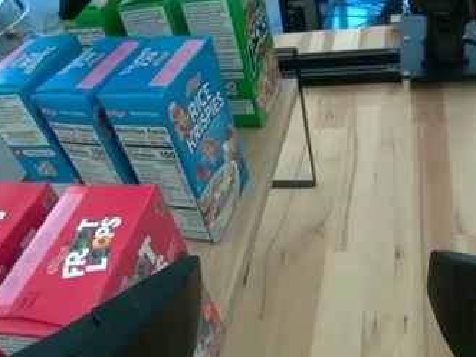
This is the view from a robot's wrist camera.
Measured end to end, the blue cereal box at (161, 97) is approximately 13.5 cm.
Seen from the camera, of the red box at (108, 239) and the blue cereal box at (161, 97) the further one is the blue cereal box.
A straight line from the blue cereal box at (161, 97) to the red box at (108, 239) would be 10.4 cm long.
